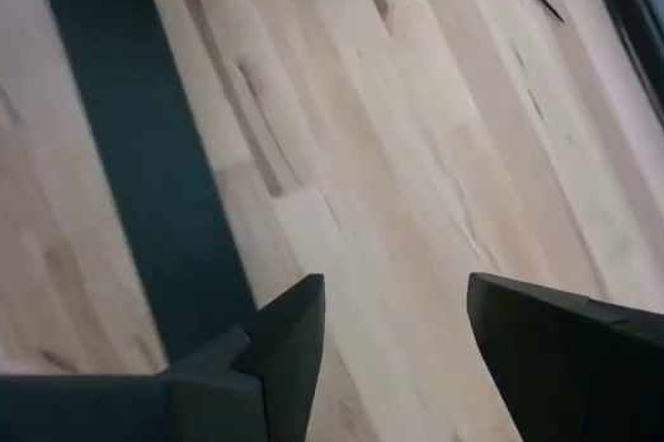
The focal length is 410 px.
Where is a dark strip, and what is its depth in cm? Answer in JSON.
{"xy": [131, 89], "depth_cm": 26.1}
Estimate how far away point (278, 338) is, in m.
0.07
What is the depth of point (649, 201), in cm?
36.2
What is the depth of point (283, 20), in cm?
29.3
